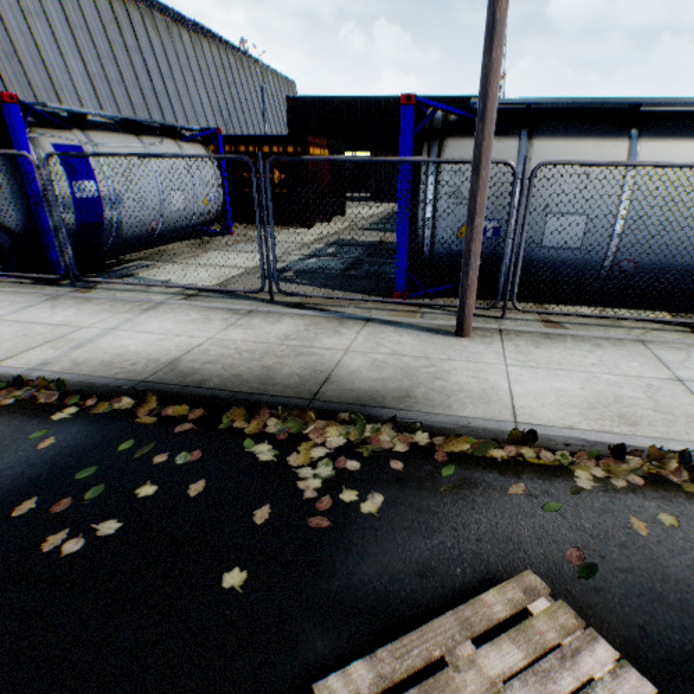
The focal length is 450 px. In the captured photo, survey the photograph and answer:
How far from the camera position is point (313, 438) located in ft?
13.2

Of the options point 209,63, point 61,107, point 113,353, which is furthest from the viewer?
point 209,63

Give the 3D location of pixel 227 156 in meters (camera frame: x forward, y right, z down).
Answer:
(6.95, -1.72, -2.76)

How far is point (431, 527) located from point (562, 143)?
20.1ft

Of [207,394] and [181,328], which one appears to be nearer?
[207,394]

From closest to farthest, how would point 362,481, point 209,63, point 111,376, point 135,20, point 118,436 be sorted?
point 362,481
point 118,436
point 111,376
point 135,20
point 209,63

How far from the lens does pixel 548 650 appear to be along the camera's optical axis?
2.10 m

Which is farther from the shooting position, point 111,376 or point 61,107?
point 61,107

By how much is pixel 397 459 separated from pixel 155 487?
6.28 feet

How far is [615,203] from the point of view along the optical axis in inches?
255

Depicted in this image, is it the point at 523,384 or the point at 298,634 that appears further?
the point at 523,384

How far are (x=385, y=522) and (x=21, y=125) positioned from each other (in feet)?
29.8

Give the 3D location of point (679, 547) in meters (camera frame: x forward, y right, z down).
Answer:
(2.71, 2.22, 1.34)

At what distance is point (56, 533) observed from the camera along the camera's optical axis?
3.03 m

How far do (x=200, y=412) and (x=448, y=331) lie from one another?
3.45m

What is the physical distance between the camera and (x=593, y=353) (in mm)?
5371

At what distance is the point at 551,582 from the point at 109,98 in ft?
111

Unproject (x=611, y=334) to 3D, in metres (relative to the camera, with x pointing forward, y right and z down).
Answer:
(6.04, 3.73, -0.16)

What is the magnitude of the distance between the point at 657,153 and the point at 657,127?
0.41 metres

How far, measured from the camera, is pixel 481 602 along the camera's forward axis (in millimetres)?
2218

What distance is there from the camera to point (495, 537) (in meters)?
2.86

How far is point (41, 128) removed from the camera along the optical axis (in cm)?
892

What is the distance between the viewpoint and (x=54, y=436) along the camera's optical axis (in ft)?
13.6
